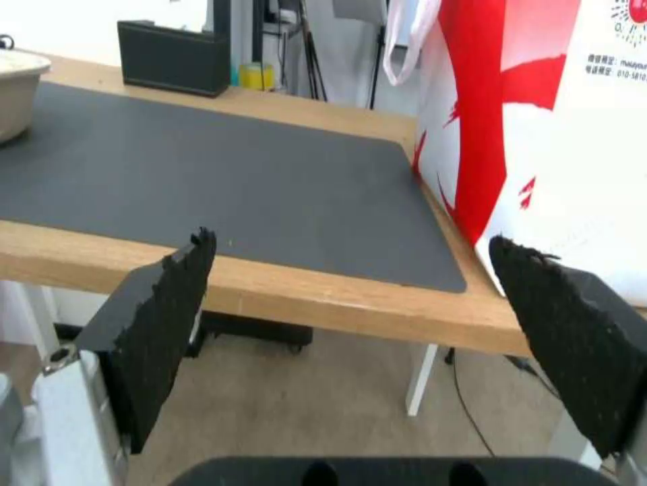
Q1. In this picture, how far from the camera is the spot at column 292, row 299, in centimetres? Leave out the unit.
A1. 27.5

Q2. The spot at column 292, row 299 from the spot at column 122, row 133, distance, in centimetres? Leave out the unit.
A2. 40.2

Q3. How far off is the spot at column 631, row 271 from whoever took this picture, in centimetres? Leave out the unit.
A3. 29.0

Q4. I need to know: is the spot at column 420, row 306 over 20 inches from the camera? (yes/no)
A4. no

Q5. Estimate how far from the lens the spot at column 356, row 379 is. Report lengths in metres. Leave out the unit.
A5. 1.409

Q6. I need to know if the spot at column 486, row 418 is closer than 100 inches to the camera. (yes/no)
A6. yes

